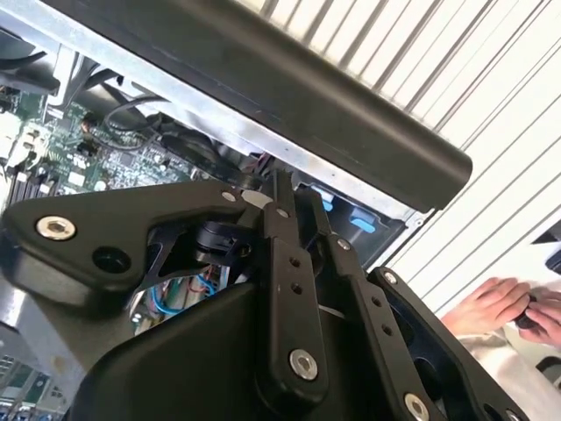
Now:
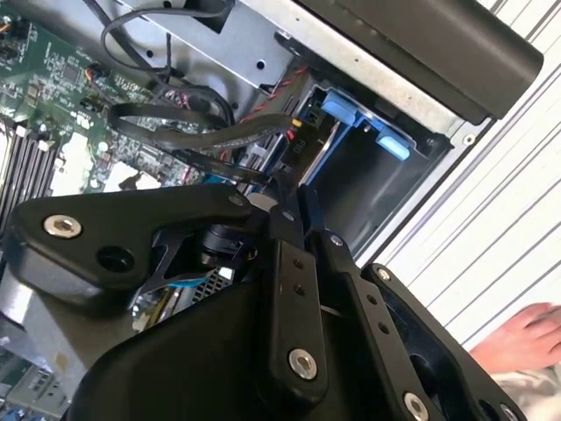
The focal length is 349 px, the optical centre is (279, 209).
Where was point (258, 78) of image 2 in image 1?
[247, 149]
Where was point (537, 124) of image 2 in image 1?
[485, 149]
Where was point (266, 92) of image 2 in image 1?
[254, 157]
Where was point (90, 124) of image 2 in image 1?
[87, 164]
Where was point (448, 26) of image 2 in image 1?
[402, 150]
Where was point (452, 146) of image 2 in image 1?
[407, 227]
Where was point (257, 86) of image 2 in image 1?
[246, 154]
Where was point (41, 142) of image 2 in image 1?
[42, 186]
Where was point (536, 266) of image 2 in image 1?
[484, 259]
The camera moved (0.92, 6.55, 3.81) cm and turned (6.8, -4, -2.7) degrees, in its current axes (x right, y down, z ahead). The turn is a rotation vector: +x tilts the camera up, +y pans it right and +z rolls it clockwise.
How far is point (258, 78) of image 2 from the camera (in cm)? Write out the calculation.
Same point in image 1: (247, 149)
Lens distortion: small
Without the rotation = (247, 149) rotated by (-6.8, 4, 2.7) degrees = (274, 190)
Shift in y = 190 - 78 = 112 px
Pixels from centre = 190 - 209 = -19 px
Depth = (focal length · move down - pixels from centre · move ahead) / shift = (349 · 6.55 - (-19) · 3.81) / 112 = (2285.95 - (-72.39)) / 112 = 2358.34 / 112 = 21.1 cm
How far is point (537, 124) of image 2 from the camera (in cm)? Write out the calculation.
Same point in image 1: (485, 149)
Lens distortion: small
Without the rotation = (485, 149) rotated by (-6.8, 4, 2.7) degrees = (518, 200)
Shift in y = 200 - 124 = 76 px
Pixels from centre = 200 - 209 = -9 px
Depth = (focal length · move down - pixels from centre · move ahead) / shift = (349 · 6.55 - (-9) · 3.81) / 76 = (2285.95 - (-34.29)) / 76 = 2320.24 / 76 = 30.5 cm
